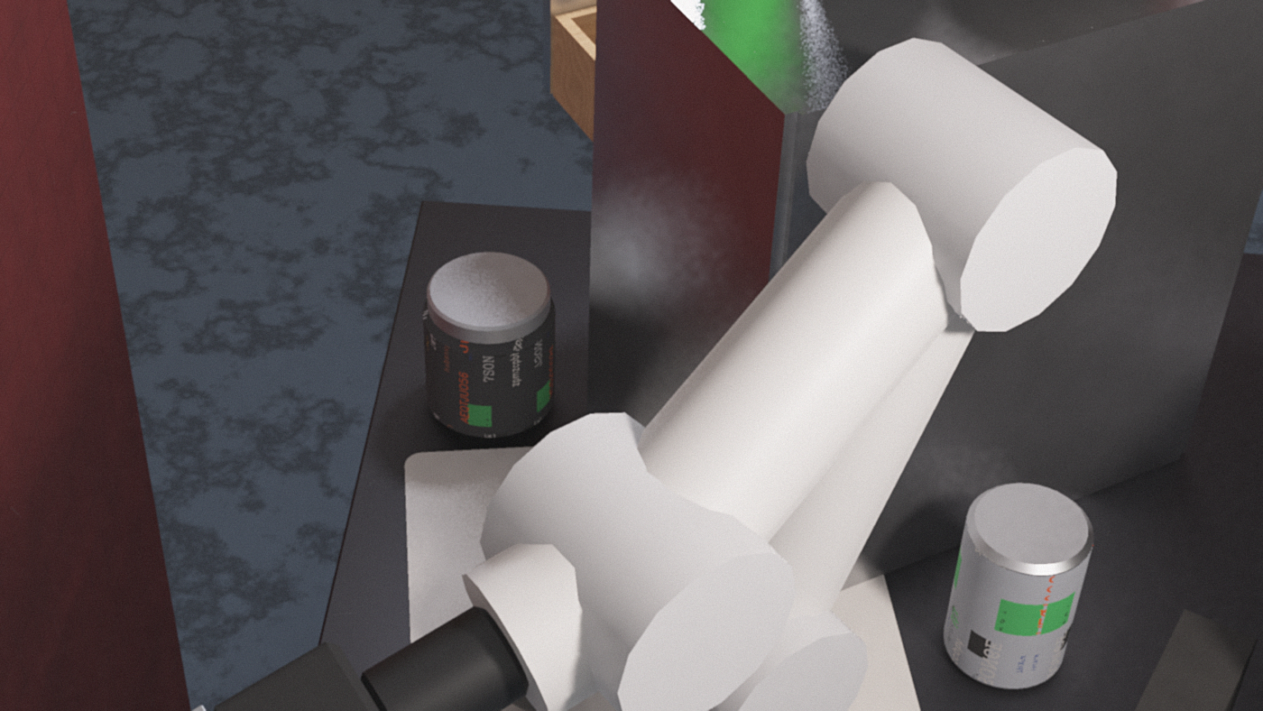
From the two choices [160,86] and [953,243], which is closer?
[953,243]

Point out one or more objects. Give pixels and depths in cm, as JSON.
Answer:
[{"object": "jar", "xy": [489, 345], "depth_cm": 132.8}]

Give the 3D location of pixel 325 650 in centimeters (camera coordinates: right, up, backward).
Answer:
(-13.4, -13.0, -89.2)

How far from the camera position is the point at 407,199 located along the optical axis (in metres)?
2.72

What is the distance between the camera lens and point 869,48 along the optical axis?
105.7 cm

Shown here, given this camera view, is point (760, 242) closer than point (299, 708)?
No

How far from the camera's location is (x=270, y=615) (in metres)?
2.16

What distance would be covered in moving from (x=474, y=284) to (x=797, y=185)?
1.200 ft

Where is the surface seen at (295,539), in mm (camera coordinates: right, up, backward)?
(-372, -203, -2248)

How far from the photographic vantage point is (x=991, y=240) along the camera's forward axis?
0.92 meters

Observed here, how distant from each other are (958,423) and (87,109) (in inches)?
75.50

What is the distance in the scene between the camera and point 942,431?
1235 millimetres

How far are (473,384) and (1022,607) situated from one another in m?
0.39

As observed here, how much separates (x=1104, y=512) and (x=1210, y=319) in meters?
0.15

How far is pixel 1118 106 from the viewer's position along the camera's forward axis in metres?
1.12

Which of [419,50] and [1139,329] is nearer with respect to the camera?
[1139,329]

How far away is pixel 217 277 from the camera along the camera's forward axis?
258.3cm

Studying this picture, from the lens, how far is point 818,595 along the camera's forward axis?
1.04 meters
